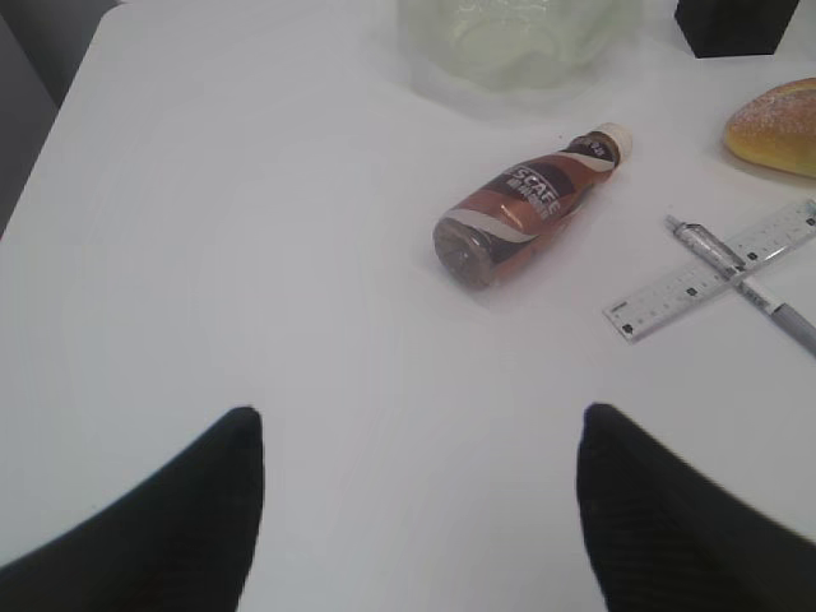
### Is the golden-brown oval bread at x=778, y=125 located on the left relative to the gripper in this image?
No.

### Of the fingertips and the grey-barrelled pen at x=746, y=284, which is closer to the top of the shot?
The grey-barrelled pen at x=746, y=284.

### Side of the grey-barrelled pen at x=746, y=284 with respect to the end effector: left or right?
Right.

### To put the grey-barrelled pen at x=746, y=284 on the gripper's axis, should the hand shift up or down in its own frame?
Down.

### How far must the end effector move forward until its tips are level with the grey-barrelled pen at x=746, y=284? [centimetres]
28.5 cm.

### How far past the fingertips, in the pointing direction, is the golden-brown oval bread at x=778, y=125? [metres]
0.356 m.

